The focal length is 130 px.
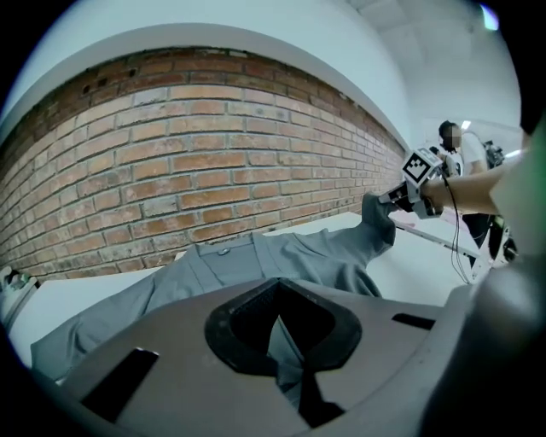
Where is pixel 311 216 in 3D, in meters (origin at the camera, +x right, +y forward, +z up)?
(0.183, 0.651, 0.005)

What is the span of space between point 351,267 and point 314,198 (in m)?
0.427

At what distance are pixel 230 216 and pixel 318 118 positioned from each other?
599mm

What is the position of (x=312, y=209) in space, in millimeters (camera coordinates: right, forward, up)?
(185, 640, 39)

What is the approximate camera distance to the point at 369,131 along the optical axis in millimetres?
762

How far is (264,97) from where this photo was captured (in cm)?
37.1

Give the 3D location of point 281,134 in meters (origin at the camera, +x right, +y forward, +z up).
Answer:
(0.018, 0.449, 0.322)

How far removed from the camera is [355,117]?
63.9cm

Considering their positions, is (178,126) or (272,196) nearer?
(178,126)

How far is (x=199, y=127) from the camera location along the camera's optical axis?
12.26 inches

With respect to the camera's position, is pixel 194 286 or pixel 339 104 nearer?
pixel 194 286

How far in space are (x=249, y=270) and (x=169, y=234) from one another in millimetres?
306

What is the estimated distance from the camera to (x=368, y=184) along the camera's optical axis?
90.8cm

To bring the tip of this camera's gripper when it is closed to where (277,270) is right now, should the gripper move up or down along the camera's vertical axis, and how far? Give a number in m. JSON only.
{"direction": "down", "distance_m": 0.065}

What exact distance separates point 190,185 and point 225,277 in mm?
294

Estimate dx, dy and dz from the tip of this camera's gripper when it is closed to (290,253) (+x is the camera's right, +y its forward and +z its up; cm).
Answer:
(2.8, 20.7, -3.9)

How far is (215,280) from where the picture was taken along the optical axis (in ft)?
0.798

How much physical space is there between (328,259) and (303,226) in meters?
0.227

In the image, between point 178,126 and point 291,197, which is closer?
point 178,126

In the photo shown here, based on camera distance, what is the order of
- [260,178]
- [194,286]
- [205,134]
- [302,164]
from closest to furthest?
[194,286], [205,134], [260,178], [302,164]

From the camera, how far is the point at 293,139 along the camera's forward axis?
0.482 m

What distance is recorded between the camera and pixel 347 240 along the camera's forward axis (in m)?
0.372

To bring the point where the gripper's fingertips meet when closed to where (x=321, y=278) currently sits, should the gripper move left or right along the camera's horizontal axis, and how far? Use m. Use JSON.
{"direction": "right", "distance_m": 0.081}

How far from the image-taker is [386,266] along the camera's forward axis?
254 millimetres

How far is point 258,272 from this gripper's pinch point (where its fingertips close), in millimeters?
182

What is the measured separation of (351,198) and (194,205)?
35.21 inches

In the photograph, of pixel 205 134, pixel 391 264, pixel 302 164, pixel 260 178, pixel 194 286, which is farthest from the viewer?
pixel 302 164
